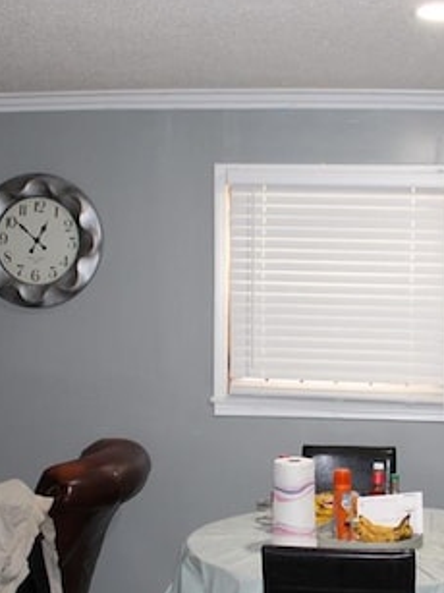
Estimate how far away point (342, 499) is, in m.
3.303
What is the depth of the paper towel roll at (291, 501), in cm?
315.6
